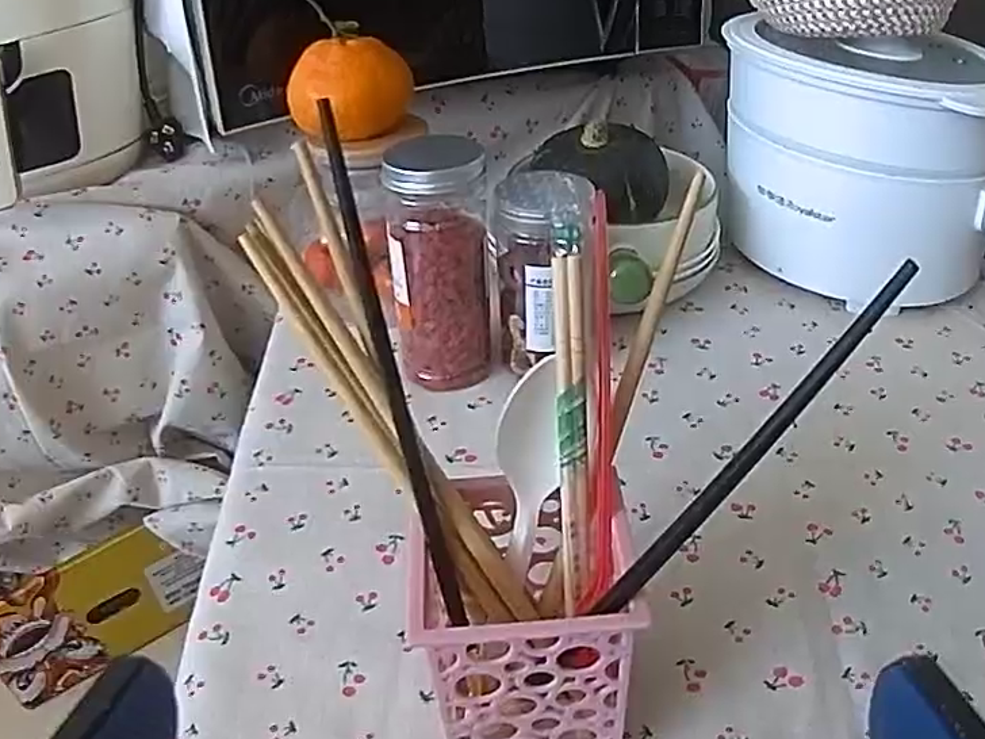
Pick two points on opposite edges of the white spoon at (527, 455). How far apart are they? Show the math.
True size: about 6.7 cm
Edge pixels: (526, 374), (530, 557)
Apparent size = sqrt((530 - 526)^2 + (557 - 374)^2) = 183 px
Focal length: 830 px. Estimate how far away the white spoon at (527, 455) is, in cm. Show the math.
Distance from the camera = focal length * true size / apparent size = 830 * 6.7 / 183 = 30.4 cm
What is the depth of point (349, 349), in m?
0.271
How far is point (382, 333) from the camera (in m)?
0.255
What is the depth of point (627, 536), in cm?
28.4
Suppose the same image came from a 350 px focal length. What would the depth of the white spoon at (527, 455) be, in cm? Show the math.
Distance from the camera = focal length * true size / apparent size = 350 * 6.7 / 183 = 12.8 cm
